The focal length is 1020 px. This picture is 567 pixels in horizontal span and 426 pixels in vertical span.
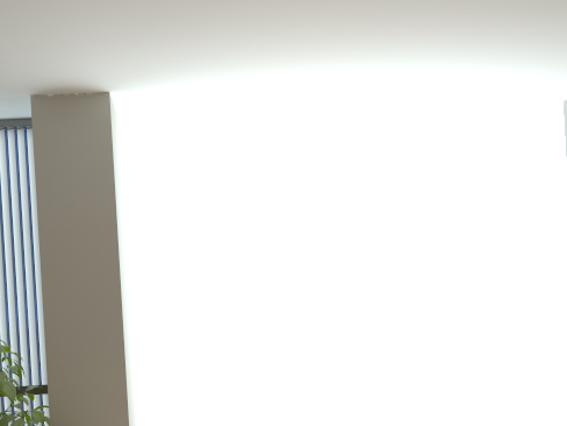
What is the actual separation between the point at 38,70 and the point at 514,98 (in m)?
4.21

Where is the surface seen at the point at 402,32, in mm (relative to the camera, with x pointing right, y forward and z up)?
(777, 6874, 1168)

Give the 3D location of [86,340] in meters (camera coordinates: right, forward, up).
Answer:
(-1.52, 7.81, -0.98)

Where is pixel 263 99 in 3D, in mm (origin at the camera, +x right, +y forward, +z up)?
(-170, 8637, 926)

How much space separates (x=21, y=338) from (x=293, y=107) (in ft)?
10.1

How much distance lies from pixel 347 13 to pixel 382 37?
65 centimetres

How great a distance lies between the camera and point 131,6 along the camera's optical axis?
5.99 meters

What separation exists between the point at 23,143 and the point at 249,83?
2166mm

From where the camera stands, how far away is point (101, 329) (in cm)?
782

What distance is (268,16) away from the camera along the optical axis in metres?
6.36

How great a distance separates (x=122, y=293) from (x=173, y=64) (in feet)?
6.11

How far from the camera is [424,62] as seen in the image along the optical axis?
7721mm

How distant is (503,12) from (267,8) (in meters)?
1.51

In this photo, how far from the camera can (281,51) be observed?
7.18 metres

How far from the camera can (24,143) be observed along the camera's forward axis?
8.93 m

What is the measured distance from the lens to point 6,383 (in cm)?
730

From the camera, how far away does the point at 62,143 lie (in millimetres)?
7959

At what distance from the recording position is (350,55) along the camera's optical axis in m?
7.38
